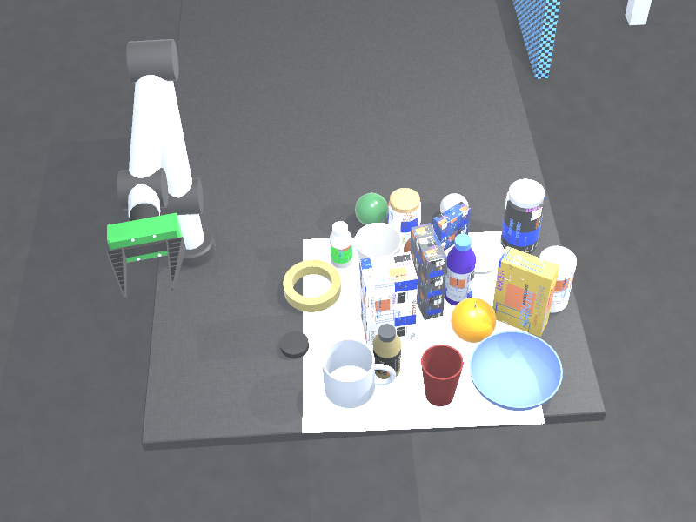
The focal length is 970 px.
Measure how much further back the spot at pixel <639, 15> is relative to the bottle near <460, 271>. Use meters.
1.95 metres
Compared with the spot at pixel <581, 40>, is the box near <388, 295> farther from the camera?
no
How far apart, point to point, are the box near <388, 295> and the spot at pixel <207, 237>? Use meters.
0.43 metres
